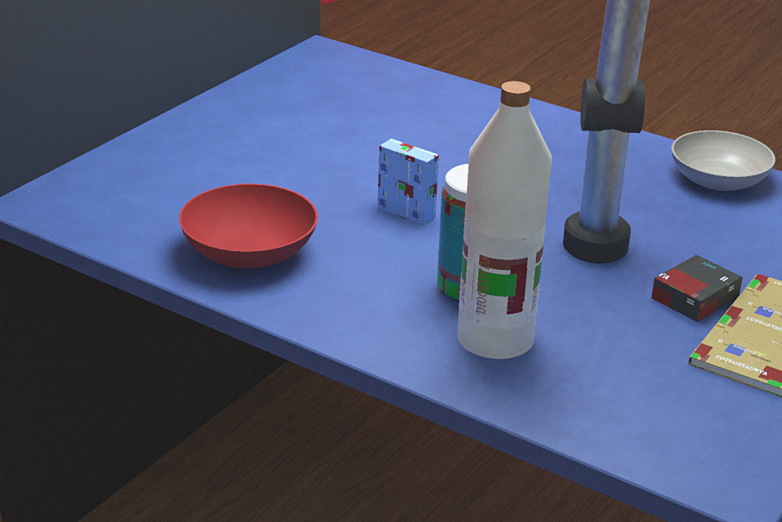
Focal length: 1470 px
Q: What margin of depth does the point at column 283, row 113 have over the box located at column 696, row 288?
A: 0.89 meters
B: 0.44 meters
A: B
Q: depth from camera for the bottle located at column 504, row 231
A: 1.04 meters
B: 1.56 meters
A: B
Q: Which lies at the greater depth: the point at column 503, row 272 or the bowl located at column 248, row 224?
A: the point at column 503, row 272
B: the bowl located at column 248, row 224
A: B
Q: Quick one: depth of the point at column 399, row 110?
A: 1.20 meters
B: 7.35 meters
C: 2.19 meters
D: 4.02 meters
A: C
